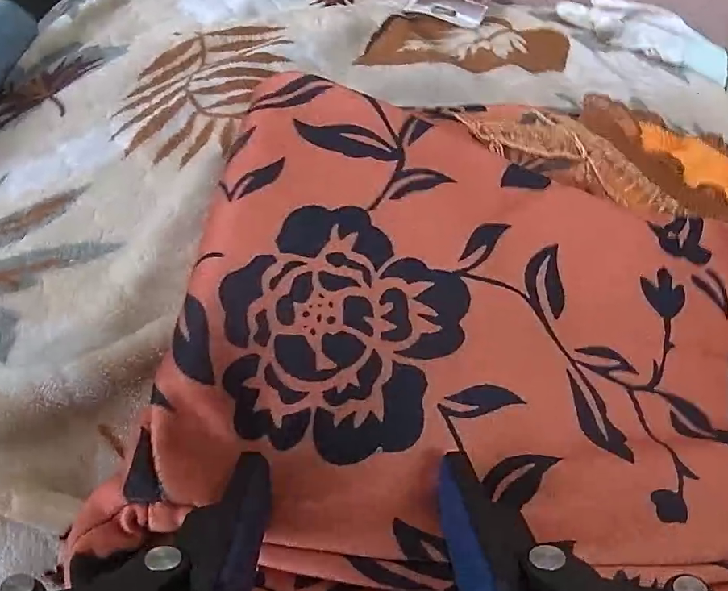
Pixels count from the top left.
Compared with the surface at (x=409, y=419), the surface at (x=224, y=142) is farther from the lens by 3.6 inches.
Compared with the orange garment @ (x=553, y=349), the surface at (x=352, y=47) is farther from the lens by 5.7 inches.
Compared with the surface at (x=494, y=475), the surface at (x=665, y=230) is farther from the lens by 2.2 inches.
